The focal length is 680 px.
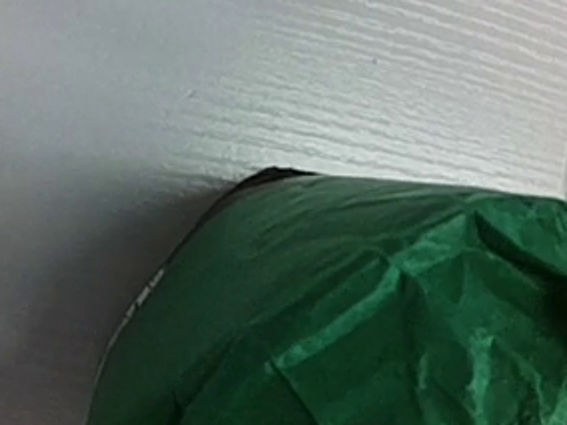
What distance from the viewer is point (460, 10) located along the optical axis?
0.204 metres

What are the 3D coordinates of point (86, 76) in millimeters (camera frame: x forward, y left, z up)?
(178, 54, 37)

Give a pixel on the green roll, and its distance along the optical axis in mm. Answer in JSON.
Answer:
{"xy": [424, 392], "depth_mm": 73}

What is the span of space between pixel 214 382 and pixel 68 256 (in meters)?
0.113

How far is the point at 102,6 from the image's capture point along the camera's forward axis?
17.8cm

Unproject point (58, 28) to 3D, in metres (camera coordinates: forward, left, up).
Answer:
(0.176, 0.062, 0.050)

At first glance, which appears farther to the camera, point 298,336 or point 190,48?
point 190,48

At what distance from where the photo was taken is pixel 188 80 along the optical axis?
0.185 m

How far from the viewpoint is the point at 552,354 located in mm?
78

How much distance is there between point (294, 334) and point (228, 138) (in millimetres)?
118

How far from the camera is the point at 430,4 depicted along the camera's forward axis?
0.202m

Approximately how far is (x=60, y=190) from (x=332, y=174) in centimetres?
7.7

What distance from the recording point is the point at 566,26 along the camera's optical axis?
0.215 meters

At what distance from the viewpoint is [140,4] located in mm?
181

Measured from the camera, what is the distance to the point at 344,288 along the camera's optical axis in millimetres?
79
